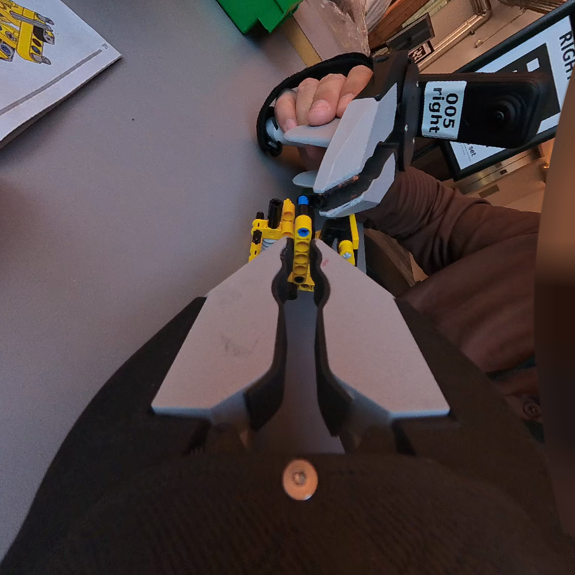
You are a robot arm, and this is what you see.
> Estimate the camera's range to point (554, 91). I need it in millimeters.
That's 596 mm.
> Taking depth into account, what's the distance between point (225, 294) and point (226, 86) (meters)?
Close to 0.243 m.
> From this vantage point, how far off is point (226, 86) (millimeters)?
The depth is 258 mm.
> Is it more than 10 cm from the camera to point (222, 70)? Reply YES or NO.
YES.
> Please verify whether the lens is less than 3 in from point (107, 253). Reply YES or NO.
NO.
